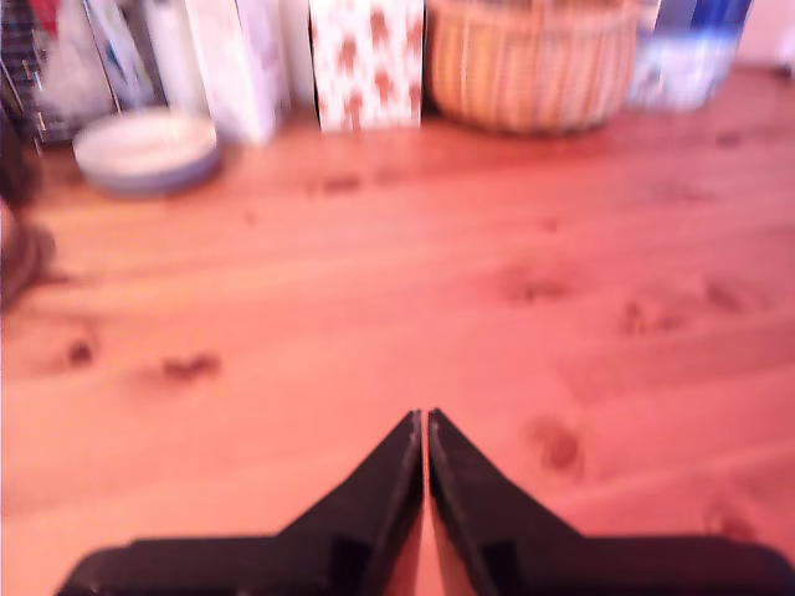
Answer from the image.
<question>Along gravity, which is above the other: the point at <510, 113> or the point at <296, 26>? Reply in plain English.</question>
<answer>Of the point at <510, 113> and the point at <296, 26>, the point at <296, 26> is higher.</answer>
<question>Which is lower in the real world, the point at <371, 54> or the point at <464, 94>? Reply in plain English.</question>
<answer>The one that's lower is the point at <464, 94>.</answer>
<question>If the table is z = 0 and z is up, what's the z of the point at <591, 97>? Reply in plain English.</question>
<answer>Measured up from the table, the point at <591, 97> is at 4.2 cm.</answer>
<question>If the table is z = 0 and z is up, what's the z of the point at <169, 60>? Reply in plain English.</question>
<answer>Measured up from the table, the point at <169, 60> is at 7.6 cm.</answer>
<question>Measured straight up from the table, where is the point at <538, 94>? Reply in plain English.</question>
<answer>Measured up from the table, the point at <538, 94> is at 5.0 cm.</answer>
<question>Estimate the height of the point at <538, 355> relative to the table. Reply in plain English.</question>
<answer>The point at <538, 355> is 0.0 cm above the table.</answer>
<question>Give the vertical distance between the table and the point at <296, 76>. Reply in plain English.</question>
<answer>Relative to the table, the height of the point at <296, 76> is 4.1 cm.</answer>
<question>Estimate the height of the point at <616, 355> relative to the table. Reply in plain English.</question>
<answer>Measured up from the table, the point at <616, 355> is at 0.0 cm.</answer>
